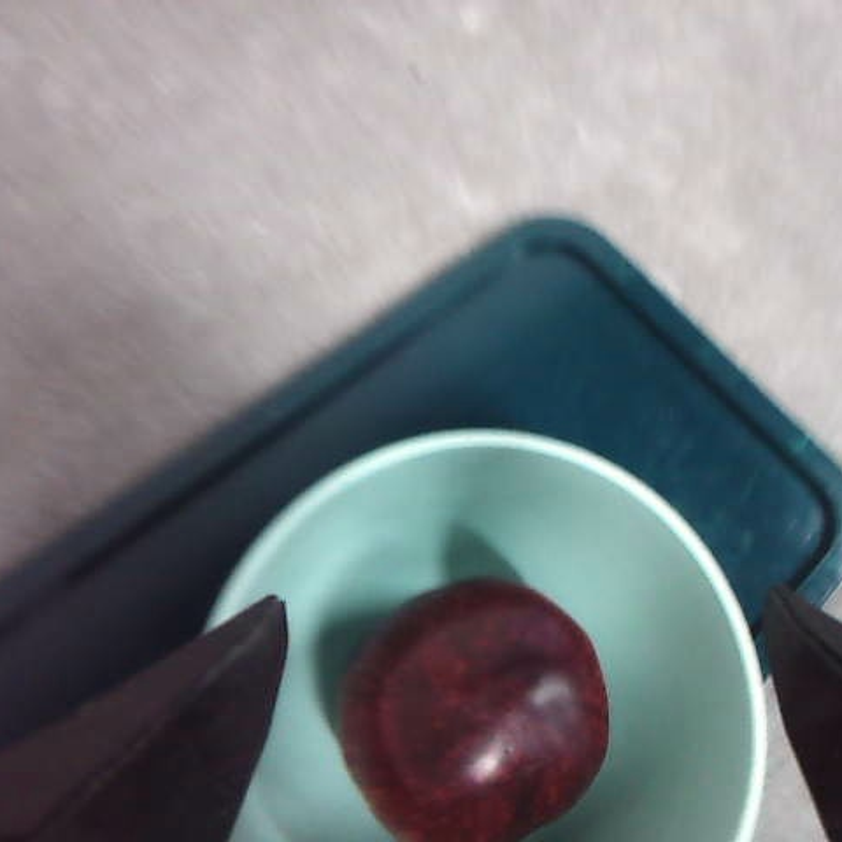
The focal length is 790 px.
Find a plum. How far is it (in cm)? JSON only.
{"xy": [476, 711], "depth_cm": 16.8}
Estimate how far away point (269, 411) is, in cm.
23.7
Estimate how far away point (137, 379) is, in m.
0.238
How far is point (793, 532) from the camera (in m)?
0.262
